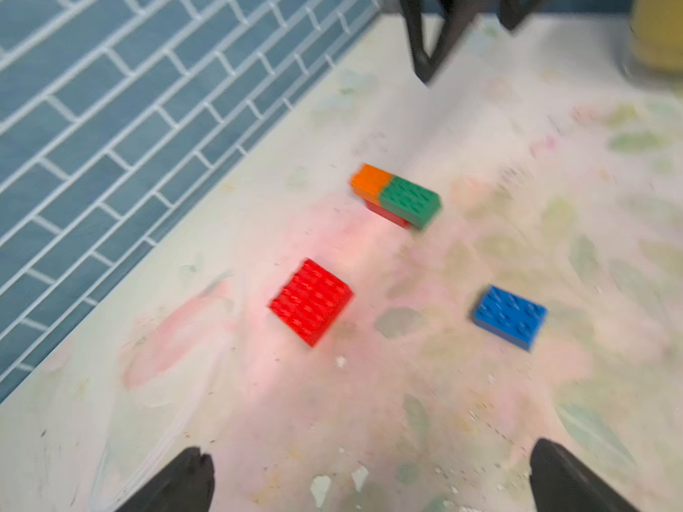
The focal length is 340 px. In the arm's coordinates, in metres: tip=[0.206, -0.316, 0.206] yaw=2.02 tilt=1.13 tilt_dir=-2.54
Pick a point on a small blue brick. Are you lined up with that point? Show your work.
Small blue brick: at (508, 316)
Going straight down, the gripper lands at: (454, 496)
Error right in the picture ~ 0.061 m
Error up in the picture ~ 0.109 m
Picture right, in the arm's axes = (cos(yaw), sin(yaw)) = (cos(2.02), sin(2.02)) = (-0.434, 0.901)
Picture up, in the arm's axes = (-sin(yaw), cos(yaw)) = (-0.901, -0.434)
Move = error right * picture right + error up * picture up = 0.061 * (-0.434, 0.901) + 0.109 * (-0.901, -0.434) = (-0.125, 0.008) m
Goal = tip + move = (0.206, -0.316) + (-0.125, 0.008) = (0.081, -0.308) m
Length of the move = sqrt((-0.125)**2 + 0.008**2) = 0.125 m
Lined up (within 0.02 m)? 0.125 >= 0.02, so no
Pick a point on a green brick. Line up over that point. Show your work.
Green brick: at (406, 199)
Going straight down, the gripper lands at: (454, 496)
Error right in the picture ~ -0.009 m
Error up in the picture ~ 0.232 m
Picture right, in the arm's axes = (cos(yaw), sin(yaw)) = (cos(2.02), sin(2.02)) = (-0.434, 0.901)
Picture up, in the arm's axes = (-sin(yaw), cos(yaw)) = (-0.901, -0.434)
Move = error right * picture right + error up * picture up = -0.009 * (-0.434, 0.901) + 0.232 * (-0.901, -0.434) = (-0.205, -0.109) m
Goal = tip + move = (0.206, -0.316) + (-0.205, -0.109) = (0.001, -0.425) m
Length of the move = sqrt((-0.205)**2 + (-0.109)**2) = 0.232 m
Lined up before moving (within 0.02 m)? 0.232 >= 0.02, so no
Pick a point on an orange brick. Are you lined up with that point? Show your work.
Orange brick: at (369, 180)
Going straight down, the gripper lands at: (454, 496)
Error right in the picture ~ -0.049 m
Error up in the picture ~ 0.273 m
Picture right, in the arm's axes = (cos(yaw), sin(yaw)) = (cos(2.02), sin(2.02)) = (-0.434, 0.901)
Picture up, in the arm's axes = (-sin(yaw), cos(yaw)) = (-0.901, -0.434)
Move = error right * picture right + error up * picture up = -0.049 * (-0.434, 0.901) + 0.273 * (-0.901, -0.434) = (-0.225, -0.163) m
Goal = tip + move = (0.206, -0.316) + (-0.225, -0.163) = (-0.019, -0.479) m
Length of the move = sqrt((-0.225)**2 + (-0.163)**2) = 0.278 m
Lined up (within 0.02 m)? 0.278 >= 0.02, so no
